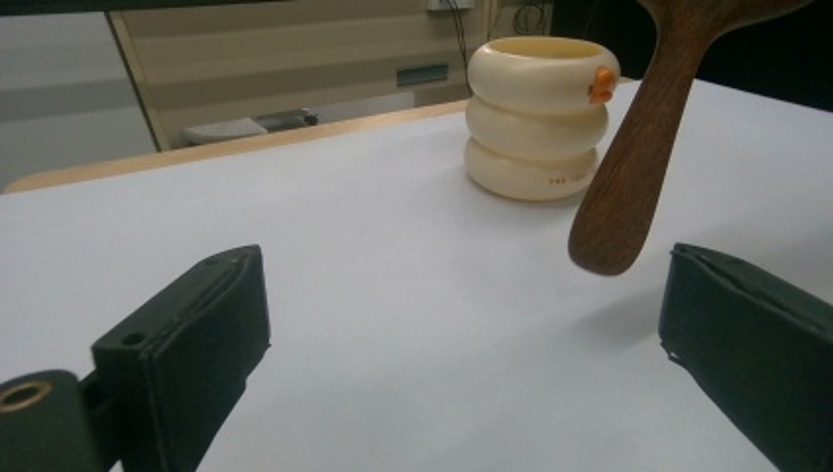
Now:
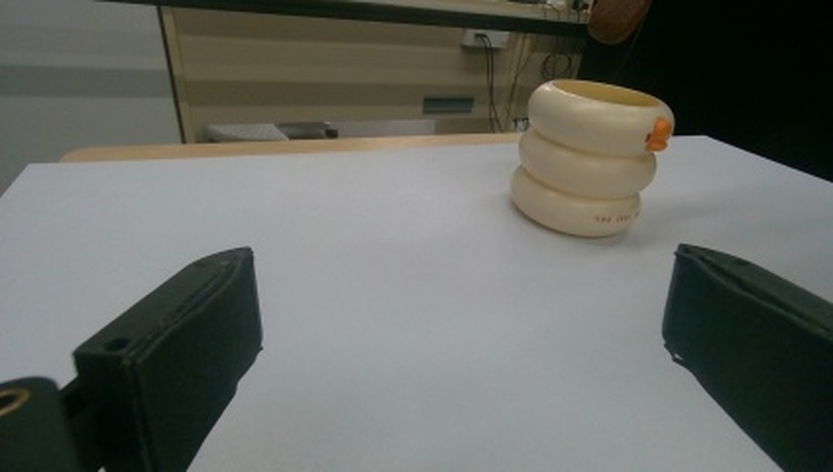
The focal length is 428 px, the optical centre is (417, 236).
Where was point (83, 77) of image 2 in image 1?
[43, 97]
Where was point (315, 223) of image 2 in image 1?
[264, 224]
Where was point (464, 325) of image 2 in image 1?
[413, 312]
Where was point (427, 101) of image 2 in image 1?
[400, 73]
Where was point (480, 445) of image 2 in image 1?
[423, 437]
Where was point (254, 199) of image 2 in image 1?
[202, 207]
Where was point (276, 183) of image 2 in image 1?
[225, 187]
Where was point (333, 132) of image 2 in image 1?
[312, 119]
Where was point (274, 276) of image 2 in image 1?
hidden
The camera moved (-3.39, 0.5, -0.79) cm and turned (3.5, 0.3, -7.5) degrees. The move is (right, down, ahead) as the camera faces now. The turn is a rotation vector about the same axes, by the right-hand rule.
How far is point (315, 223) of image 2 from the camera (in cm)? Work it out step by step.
In image 1: (264, 224)
Lens distortion: small
With the camera's turn undone = (264, 224) rotated by (-3.5, -0.3, 7.5) degrees = (263, 230)
Parallax in x = 263 - 315 = -52 px
Pixels from centre = 263 - 417 = -154 px
Depth = (focal length * move right - pixels from centre * move ahead) / parallax = (428 * (-3.39) - (-154) * (-0.79)) / (-52) = (-1450.92 - 121.66) / (-52) = -1572.58 / (-52) = 30.2 cm
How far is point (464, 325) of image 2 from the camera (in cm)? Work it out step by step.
In image 1: (413, 312)
Lens distortion: small
With the camera's turn undone = (413, 312) rotated by (-3.5, -0.3, 7.5) degrees = (399, 338)
Parallax in x = 399 - 464 = -65 px
Pixels from centre = 399 - 417 = -18 px
Depth = (focal length * move right - pixels from centre * move ahead) / parallax = (428 * (-3.39) - (-18) * (-0.79)) / (-65) = (-1450.92 - 14.22) / (-65) = -1465.14 / (-65) = 22.5 cm
